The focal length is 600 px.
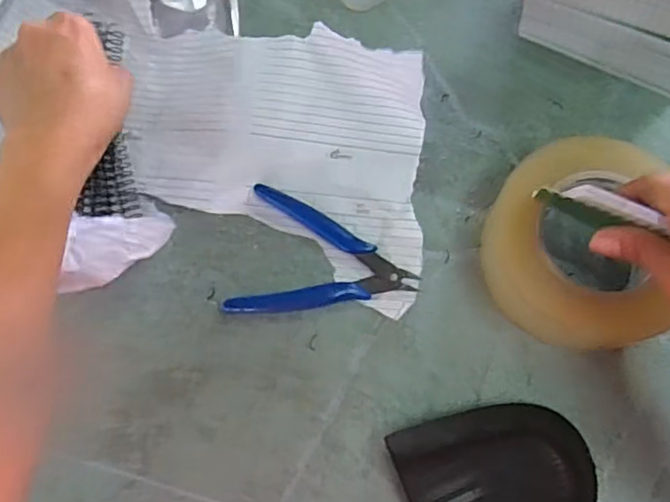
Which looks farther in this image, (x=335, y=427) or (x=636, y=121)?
(x=636, y=121)

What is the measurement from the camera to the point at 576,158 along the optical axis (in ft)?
1.189

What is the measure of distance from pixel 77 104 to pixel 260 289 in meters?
0.153

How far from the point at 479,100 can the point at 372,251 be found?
0.472ft

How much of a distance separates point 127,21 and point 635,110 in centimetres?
38.7

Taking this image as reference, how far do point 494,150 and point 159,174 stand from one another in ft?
0.773

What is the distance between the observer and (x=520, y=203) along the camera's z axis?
1.185ft

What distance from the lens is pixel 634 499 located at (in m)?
0.353

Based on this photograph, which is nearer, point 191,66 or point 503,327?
point 503,327

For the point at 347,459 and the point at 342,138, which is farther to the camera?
the point at 342,138

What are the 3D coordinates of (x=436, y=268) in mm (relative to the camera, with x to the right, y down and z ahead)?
(69, 11, 398)

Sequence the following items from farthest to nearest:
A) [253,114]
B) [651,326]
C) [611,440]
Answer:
[253,114]
[611,440]
[651,326]

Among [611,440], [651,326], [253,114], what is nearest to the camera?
[651,326]

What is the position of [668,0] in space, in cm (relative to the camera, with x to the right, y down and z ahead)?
(21.0, -15.8, 34.8)

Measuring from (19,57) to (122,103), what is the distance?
0.189 ft

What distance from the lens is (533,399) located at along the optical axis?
0.371 meters

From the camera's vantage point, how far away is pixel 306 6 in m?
0.469

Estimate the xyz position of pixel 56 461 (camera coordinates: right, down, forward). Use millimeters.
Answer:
(-158, 120, 372)

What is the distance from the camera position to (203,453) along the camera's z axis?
0.370m

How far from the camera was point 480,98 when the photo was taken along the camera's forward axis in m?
0.435

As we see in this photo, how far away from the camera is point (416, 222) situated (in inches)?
15.79

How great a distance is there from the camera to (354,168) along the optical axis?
0.416 metres

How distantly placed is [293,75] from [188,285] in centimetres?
15.8
